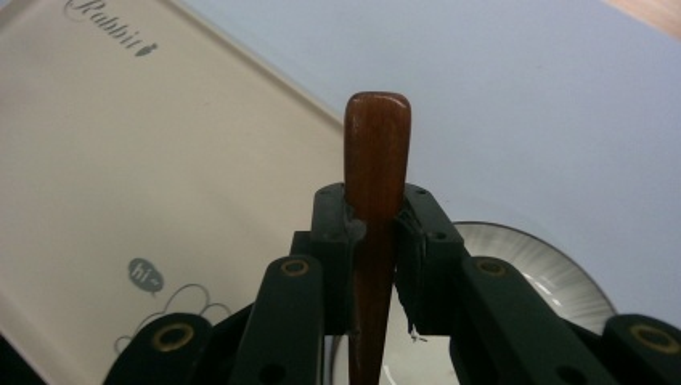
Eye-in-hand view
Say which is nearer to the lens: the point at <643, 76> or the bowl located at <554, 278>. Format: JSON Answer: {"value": "bowl located at <554, 278>"}
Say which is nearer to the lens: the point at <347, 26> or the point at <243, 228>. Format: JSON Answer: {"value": "point at <243, 228>"}
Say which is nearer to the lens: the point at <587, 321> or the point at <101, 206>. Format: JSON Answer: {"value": "point at <587, 321>"}
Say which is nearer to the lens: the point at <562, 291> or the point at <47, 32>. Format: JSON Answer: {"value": "point at <562, 291>"}
